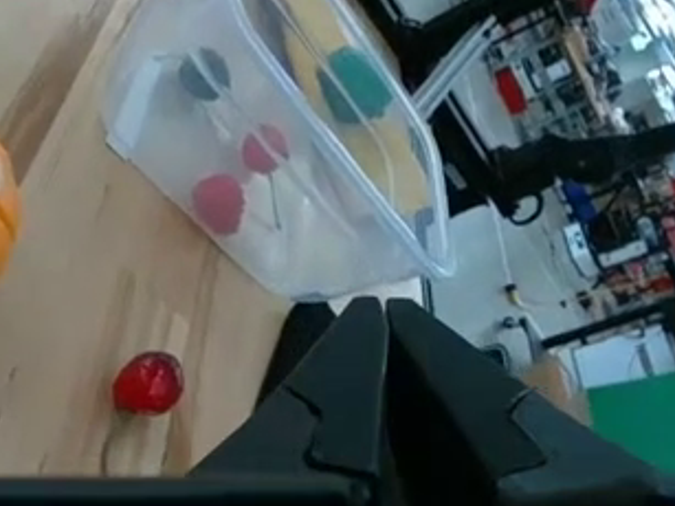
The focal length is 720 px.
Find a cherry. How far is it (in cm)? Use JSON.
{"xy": [146, 383], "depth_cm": 23.3}
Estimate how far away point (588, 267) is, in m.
3.834
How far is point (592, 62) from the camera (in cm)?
450.5
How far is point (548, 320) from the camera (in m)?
3.931
